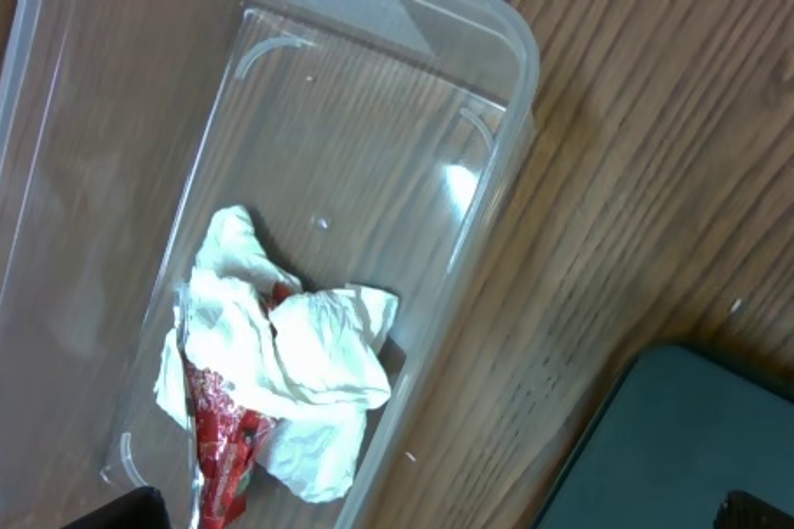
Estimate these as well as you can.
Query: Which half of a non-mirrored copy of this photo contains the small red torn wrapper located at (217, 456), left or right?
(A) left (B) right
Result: (A)
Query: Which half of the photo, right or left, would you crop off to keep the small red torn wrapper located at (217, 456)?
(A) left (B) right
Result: (B)
